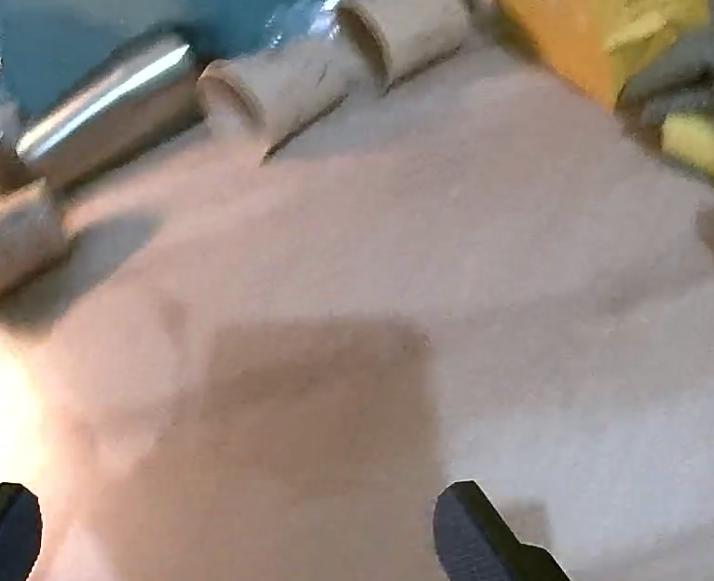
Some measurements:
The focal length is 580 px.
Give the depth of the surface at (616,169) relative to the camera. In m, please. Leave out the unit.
0.274

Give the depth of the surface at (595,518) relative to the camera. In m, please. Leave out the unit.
0.167

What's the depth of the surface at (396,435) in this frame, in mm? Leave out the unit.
208

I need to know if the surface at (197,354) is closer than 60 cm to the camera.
yes

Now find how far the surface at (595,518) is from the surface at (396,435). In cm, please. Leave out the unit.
7.9

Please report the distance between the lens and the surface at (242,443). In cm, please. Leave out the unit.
22.2

